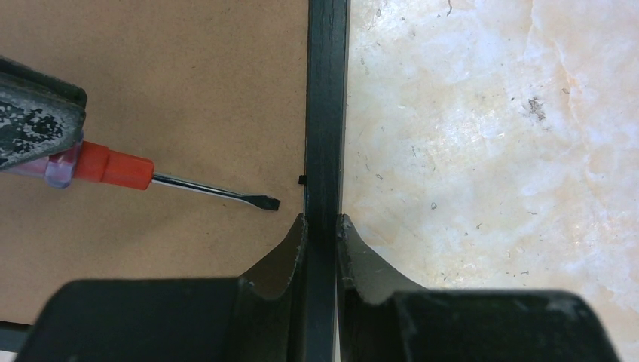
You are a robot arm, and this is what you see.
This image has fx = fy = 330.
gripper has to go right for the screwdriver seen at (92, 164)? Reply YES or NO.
NO
